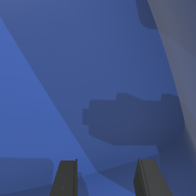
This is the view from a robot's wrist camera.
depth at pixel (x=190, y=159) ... 16.1 centimetres.
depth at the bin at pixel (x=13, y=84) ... 15.4 centimetres.
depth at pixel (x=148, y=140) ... 18.2 centimetres.
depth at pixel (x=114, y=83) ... 15.6 centimetres.
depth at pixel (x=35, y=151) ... 18.7 centimetres.
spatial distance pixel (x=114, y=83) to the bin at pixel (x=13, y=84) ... 6.5 centimetres.
